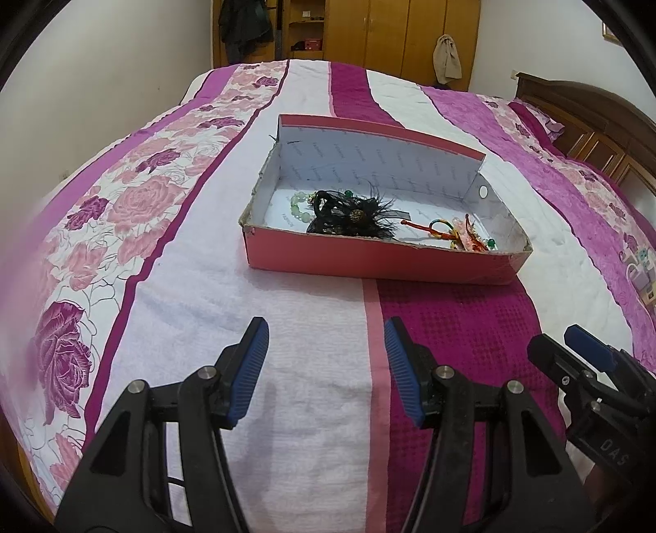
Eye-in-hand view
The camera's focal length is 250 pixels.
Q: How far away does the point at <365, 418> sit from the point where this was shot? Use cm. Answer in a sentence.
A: Measured from the camera, the point at <365, 418> is 13.1 centimeters away.
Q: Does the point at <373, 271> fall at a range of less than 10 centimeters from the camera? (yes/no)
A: no
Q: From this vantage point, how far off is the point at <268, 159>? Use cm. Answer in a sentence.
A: The camera sees the point at <268, 159> at a depth of 24.0 centimeters.
